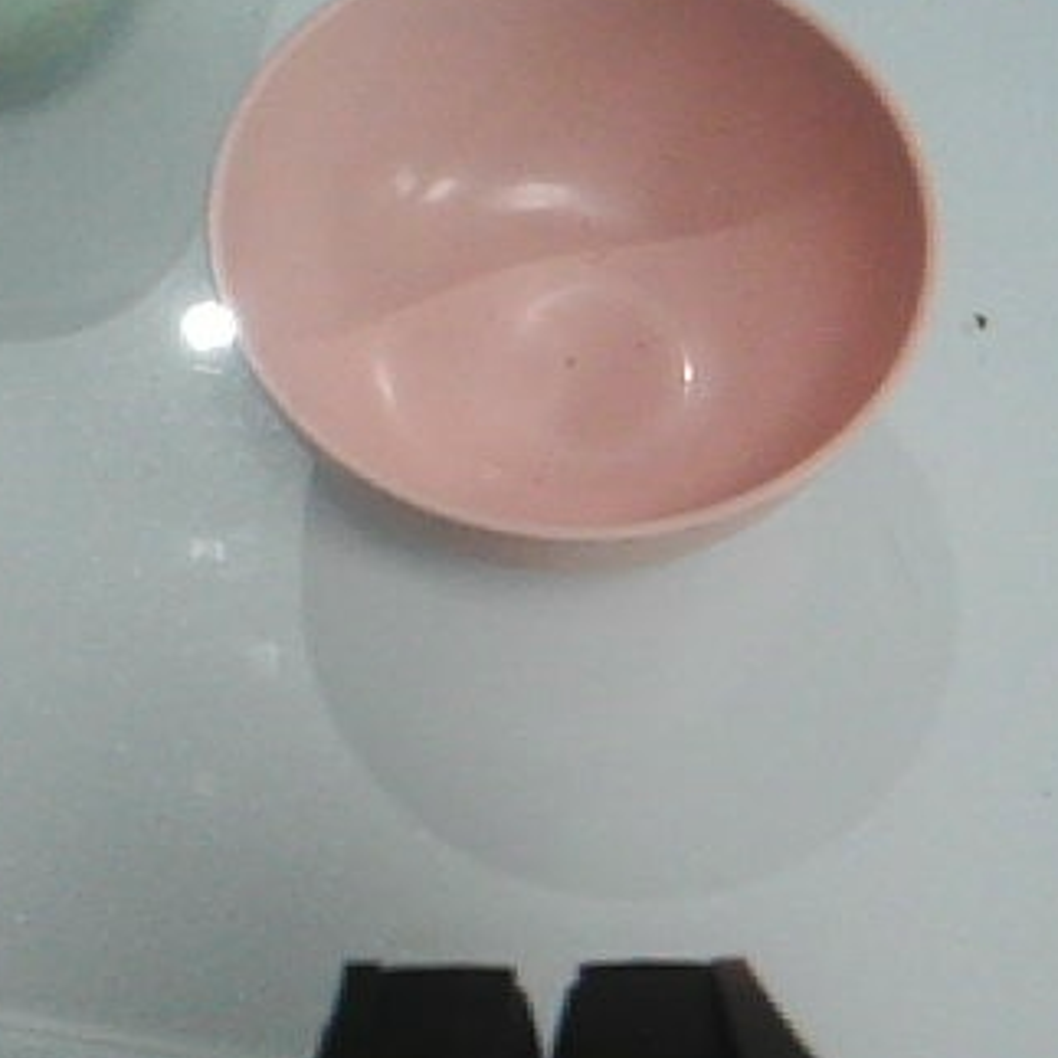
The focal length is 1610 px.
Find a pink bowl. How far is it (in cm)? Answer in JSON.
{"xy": [574, 237], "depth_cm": 35.5}
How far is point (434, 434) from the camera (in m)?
0.334
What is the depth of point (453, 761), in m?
0.322
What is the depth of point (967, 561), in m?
0.341
